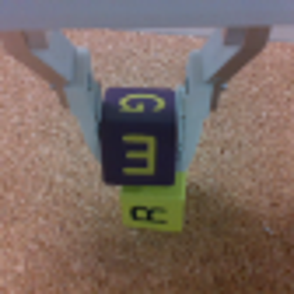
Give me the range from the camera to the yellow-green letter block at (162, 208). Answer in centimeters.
19.7
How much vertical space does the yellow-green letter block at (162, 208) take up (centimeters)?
3.0
